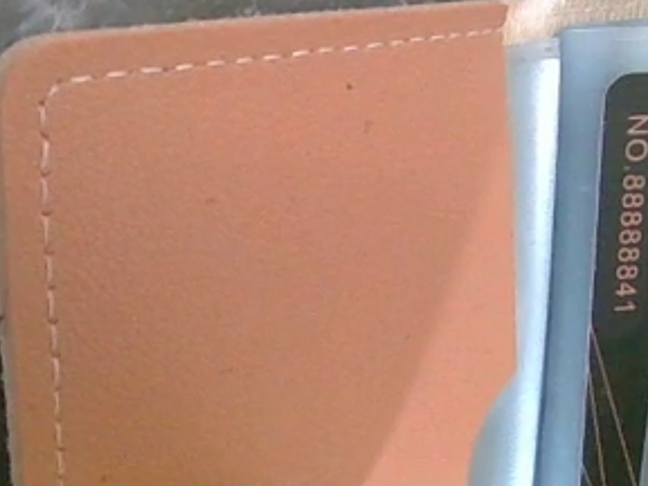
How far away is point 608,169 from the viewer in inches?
4.27

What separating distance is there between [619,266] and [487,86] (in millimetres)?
33

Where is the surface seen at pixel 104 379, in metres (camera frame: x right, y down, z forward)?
(-0.019, 0.012, 0.074)

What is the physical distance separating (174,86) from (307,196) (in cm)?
1.7

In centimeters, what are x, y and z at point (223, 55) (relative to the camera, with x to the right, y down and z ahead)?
(-0.8, -1.6, 7.4)

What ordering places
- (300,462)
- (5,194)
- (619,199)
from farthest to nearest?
1. (619,199)
2. (300,462)
3. (5,194)

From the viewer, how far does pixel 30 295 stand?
6.8 centimetres

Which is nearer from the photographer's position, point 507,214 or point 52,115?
point 52,115

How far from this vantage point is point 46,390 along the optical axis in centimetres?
7.1

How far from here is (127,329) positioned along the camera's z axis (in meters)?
0.074

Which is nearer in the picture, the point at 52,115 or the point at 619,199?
the point at 52,115

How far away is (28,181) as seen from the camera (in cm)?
6.6

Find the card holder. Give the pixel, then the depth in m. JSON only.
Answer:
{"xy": [230, 331], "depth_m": 0.080}

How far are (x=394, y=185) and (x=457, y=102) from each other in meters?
0.011

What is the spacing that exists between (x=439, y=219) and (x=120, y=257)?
0.035 meters

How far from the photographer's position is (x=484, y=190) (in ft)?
0.310

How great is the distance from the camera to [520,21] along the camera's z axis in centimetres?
11.0

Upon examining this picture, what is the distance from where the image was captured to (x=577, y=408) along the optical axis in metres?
0.115
